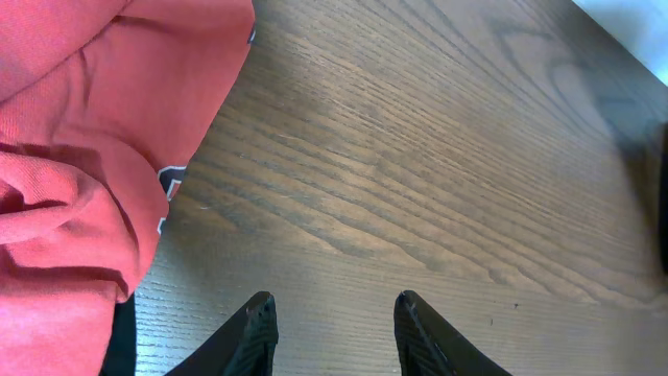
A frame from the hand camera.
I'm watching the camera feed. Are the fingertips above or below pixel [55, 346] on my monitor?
Above
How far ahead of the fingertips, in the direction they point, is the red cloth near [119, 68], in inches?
4.2in
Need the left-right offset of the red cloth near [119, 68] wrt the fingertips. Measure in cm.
Left: 10.8cm
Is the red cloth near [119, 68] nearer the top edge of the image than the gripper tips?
Yes
